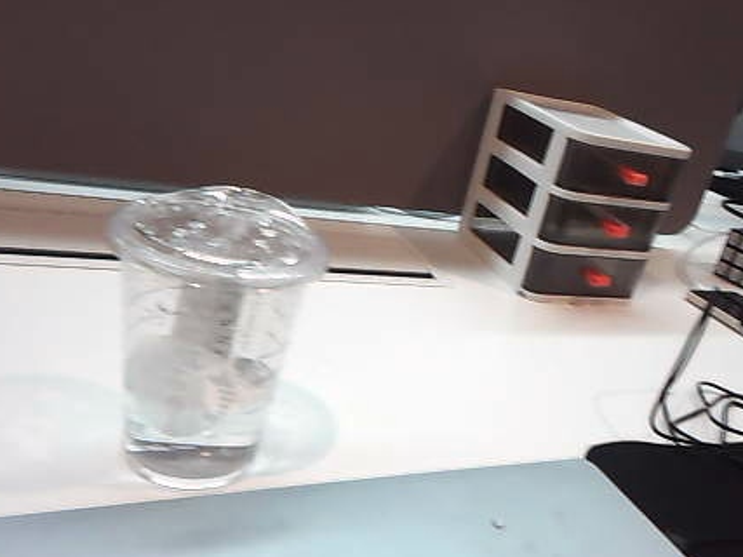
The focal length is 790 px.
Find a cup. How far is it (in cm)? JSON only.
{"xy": [216, 340], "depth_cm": 33.7}
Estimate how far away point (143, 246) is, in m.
0.321
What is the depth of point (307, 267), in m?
0.344
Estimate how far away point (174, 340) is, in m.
0.336
